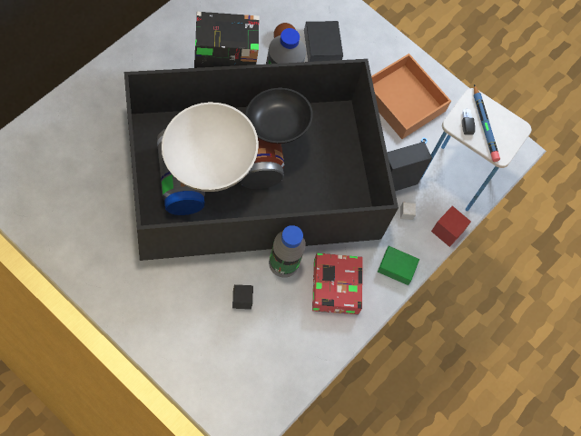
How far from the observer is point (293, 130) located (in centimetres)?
142.6

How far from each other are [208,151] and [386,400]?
89.0 centimetres

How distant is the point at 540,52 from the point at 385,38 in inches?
40.26

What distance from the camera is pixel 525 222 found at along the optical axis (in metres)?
2.285

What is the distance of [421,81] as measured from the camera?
1.587 m

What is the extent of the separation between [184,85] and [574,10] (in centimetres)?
152.5

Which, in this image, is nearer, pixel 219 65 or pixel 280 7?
pixel 219 65

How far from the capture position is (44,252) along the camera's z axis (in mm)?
1391

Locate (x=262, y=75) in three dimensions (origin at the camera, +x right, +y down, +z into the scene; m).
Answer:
(-0.043, -0.223, 1.451)

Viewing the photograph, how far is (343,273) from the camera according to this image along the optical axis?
4.601 ft

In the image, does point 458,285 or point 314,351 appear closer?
point 314,351

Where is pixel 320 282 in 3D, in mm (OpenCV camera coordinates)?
(46, 96, 1393)

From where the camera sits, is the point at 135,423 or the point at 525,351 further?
the point at 525,351

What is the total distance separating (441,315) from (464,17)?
861mm

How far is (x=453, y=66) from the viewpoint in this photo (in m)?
2.448

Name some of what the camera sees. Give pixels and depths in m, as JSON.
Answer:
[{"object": "box", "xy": [323, 41], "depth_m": 1.575}, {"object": "bowl", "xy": [280, 115], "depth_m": 1.440}]

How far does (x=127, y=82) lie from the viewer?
139.0 centimetres

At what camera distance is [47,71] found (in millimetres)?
1682
